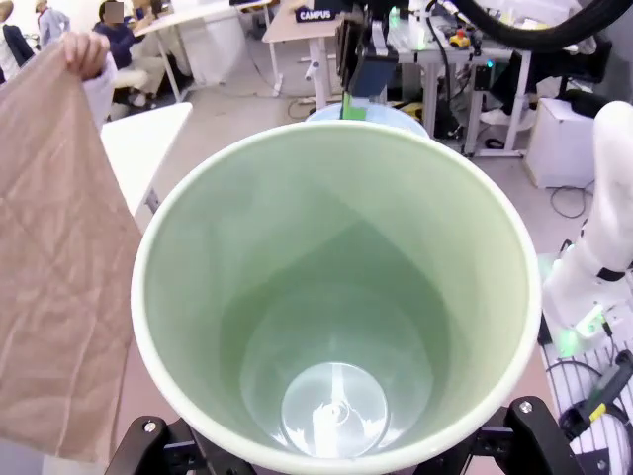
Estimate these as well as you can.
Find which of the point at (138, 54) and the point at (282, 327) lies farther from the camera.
point at (138, 54)
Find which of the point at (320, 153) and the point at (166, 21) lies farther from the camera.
point at (166, 21)
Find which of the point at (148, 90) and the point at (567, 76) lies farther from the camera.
point at (148, 90)
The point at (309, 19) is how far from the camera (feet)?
5
